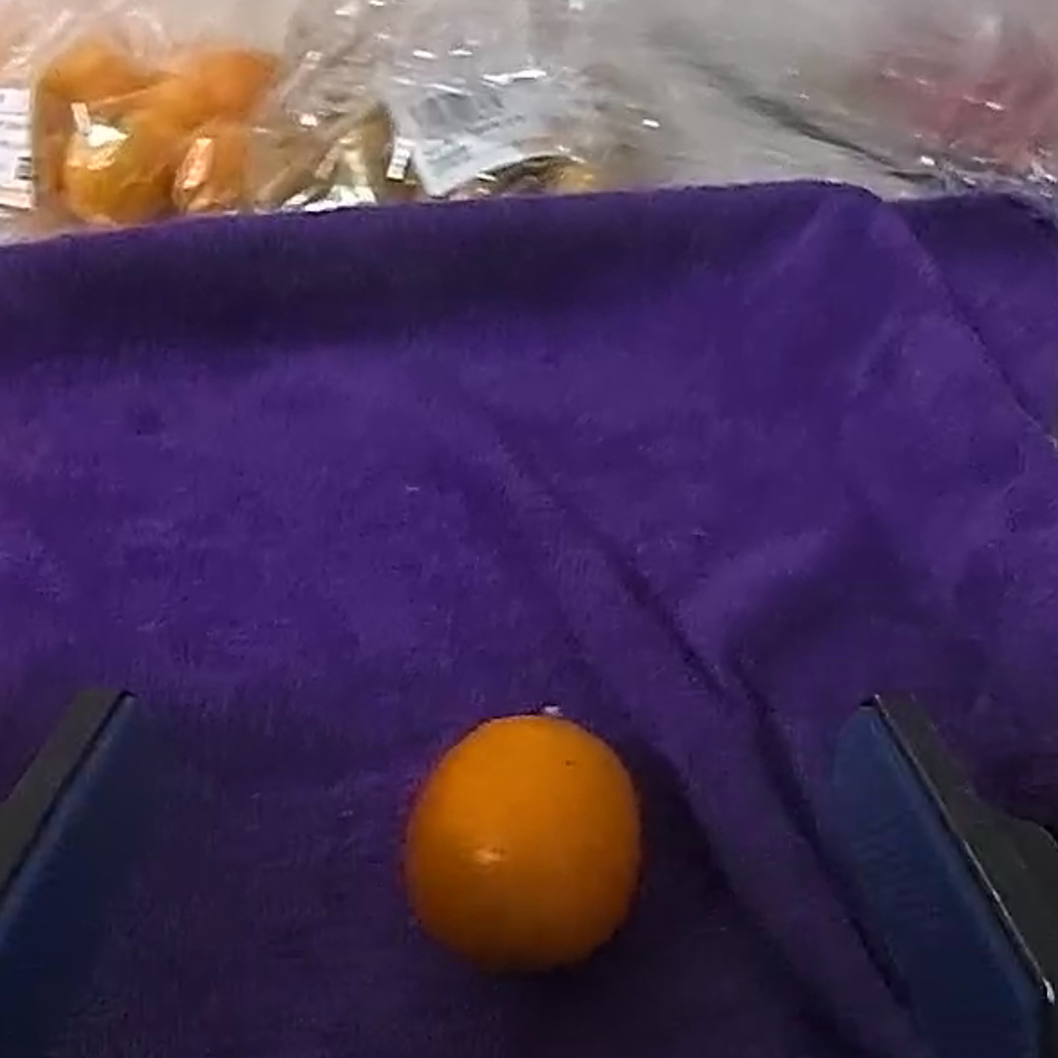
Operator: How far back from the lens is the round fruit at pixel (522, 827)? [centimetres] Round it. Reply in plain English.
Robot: About 13 cm from the camera.
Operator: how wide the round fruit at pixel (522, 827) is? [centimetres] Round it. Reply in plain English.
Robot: Best guess: 3 cm.
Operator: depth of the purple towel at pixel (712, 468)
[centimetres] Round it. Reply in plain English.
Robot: Around 22 cm.
